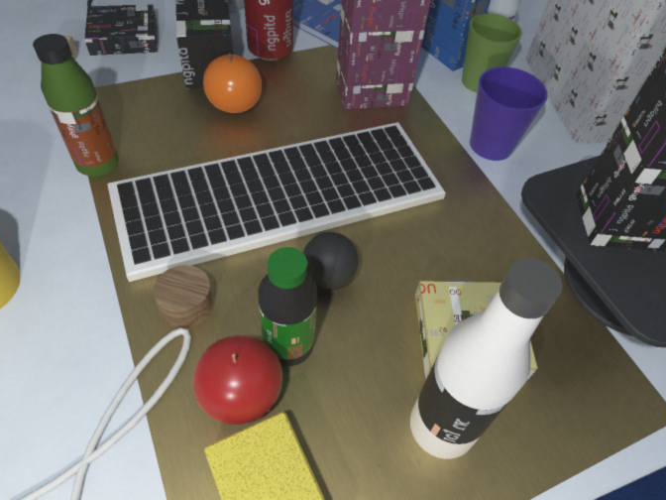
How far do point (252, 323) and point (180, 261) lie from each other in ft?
0.323

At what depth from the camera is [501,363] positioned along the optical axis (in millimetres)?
335

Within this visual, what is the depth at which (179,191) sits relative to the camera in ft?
1.978

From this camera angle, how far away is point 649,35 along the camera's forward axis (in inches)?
23.33

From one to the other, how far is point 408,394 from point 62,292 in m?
0.346

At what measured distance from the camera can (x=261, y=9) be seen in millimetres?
719

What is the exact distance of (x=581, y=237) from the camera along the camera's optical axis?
475 millimetres

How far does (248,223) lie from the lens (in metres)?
0.582

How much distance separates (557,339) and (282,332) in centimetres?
28.0

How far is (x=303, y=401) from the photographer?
1.595ft

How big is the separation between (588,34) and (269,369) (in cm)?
57.1

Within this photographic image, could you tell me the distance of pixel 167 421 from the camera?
47.0 centimetres

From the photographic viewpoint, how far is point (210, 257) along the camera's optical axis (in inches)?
22.26

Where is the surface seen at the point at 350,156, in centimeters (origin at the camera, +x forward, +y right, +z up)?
(65.3, 2.1, 11.2)

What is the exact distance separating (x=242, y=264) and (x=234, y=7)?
476mm

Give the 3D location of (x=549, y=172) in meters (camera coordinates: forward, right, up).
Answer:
(0.523, 0.211, 0.076)

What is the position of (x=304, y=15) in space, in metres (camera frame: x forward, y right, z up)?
(0.841, -0.043, 0.361)
